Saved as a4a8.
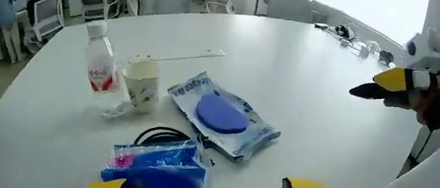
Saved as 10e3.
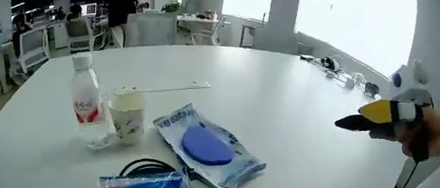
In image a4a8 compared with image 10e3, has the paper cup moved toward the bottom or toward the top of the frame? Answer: toward the top
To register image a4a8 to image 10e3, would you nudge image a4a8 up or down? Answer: down
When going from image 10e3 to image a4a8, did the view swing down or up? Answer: down
